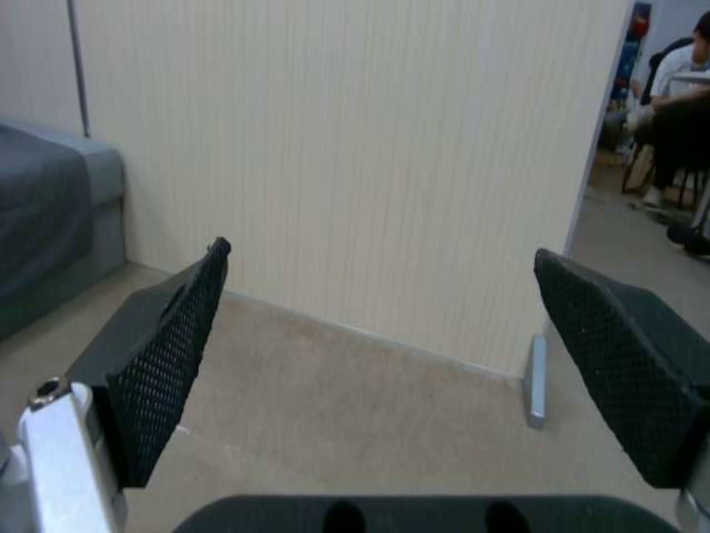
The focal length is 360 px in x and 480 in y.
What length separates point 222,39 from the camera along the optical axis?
91.0cm

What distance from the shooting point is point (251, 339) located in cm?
95.1

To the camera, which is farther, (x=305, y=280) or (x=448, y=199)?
(x=305, y=280)

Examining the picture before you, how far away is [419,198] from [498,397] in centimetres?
41.6

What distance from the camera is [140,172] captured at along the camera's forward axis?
3.478 ft

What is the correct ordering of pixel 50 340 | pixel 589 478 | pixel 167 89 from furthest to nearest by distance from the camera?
pixel 167 89
pixel 50 340
pixel 589 478

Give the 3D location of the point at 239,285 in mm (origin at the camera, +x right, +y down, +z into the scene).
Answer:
(-348, 38, 1085)

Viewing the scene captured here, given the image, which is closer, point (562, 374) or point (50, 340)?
point (50, 340)

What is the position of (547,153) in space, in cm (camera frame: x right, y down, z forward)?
(42.9, -19.4, 81.5)

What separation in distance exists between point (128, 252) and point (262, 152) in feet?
1.788

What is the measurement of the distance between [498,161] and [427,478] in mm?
544

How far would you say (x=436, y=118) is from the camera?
0.849 meters

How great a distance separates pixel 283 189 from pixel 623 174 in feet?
13.440

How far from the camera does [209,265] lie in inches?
4.35

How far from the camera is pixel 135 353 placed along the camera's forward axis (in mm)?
77

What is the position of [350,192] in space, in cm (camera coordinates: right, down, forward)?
(-1.7, -14.7, 94.0)

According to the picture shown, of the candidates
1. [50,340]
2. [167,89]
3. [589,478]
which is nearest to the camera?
[589,478]

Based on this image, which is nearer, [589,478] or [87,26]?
[589,478]

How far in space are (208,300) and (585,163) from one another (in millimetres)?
908

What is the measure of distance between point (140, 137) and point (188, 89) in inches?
7.83

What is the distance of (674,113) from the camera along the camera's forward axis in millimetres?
2788

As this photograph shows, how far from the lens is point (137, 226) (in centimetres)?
111.4

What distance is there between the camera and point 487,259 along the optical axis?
2.969ft
